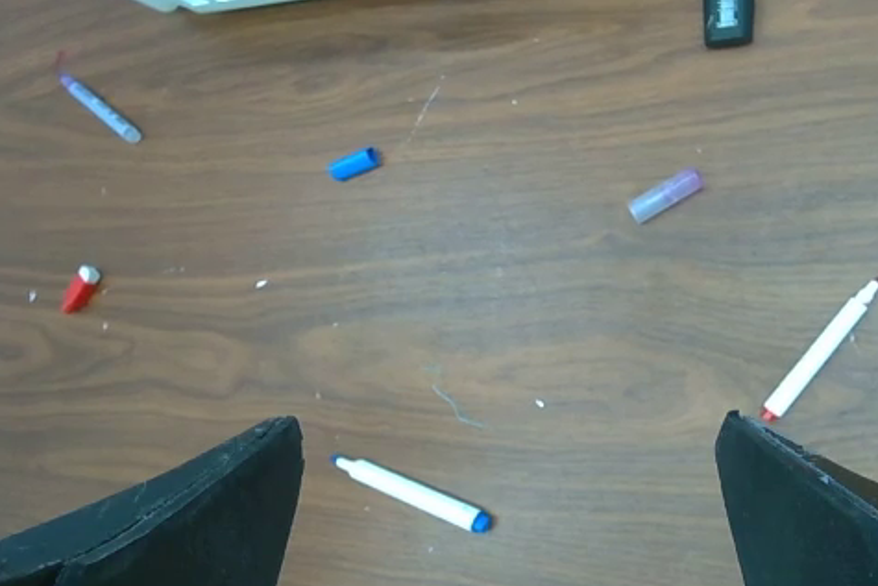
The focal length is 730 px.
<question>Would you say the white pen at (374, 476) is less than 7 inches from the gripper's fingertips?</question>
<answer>nope</answer>
